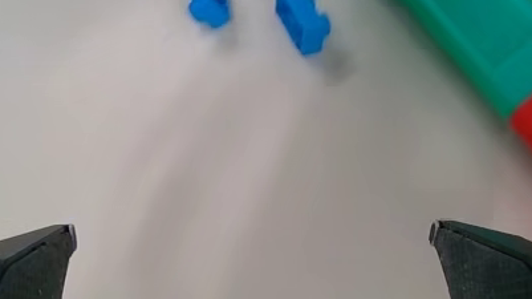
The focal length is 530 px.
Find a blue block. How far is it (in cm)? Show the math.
Pixel: (308, 28)
Edge pixels: (284, 26), (315, 7)
Span in pixels = sqrt((315 - 284)^2 + (26 - 7)^2) = 36 px
True span: about 1.5 cm
Depth = focal length * true span / span in pixels = 530 * 1.5 / 36 = 22.1 cm
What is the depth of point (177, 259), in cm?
16.9
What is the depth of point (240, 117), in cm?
20.0
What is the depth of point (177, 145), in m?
0.194
